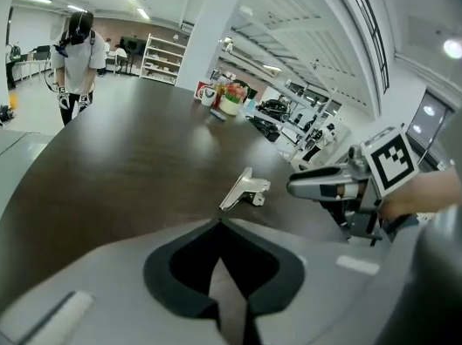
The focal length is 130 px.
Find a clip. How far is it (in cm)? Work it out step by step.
Location: (244, 190)
Endpoints: (233, 186), (261, 206)
Apparent span = √((261 - 233)² + (206 - 186)²) = 34 px
True span ≈ 7.6 cm
Depth = focal length · true span / apparent span = 130 · 7.6 / 34 = 29.1 cm
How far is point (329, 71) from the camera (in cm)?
248.4
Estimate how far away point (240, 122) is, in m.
0.715
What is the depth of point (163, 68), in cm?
408.4
